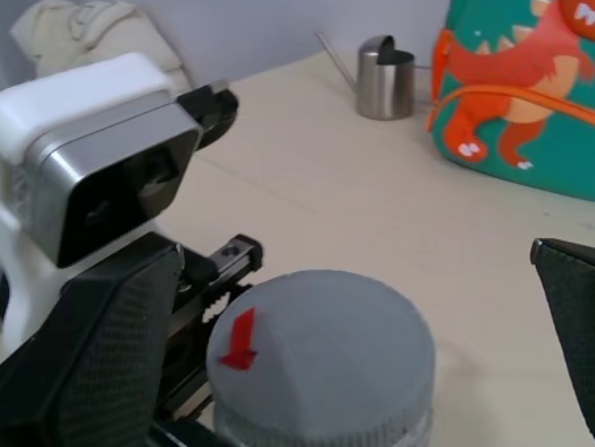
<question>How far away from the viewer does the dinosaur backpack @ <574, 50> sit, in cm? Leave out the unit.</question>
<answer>43.9</answer>
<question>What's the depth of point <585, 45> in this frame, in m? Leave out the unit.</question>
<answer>0.433</answer>
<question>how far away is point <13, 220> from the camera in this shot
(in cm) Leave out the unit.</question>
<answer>13.6</answer>
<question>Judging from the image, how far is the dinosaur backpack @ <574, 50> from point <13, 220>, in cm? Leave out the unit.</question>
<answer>46.0</answer>
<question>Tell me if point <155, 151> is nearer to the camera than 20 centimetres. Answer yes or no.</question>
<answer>Yes</answer>
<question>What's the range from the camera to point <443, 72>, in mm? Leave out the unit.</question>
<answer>531</answer>
